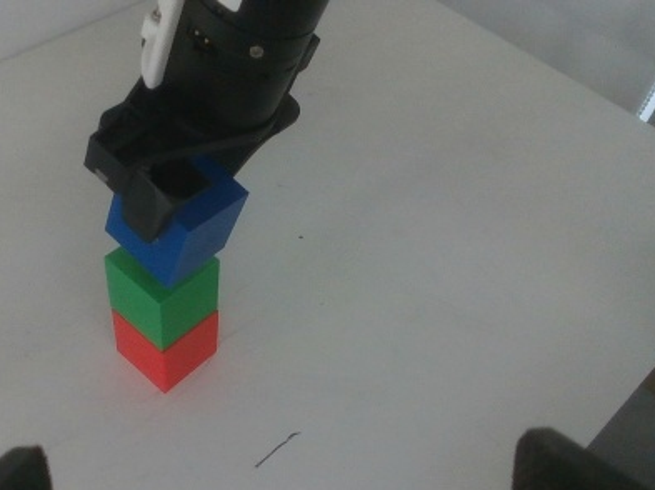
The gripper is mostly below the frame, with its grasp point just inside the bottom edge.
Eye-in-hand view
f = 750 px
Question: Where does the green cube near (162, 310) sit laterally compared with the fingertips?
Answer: Approximately 0.065 meters to the left.

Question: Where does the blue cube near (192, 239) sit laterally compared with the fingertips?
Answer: Approximately 0.042 meters to the left.

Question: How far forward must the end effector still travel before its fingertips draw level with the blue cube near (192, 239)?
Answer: 0.280 meters or so.

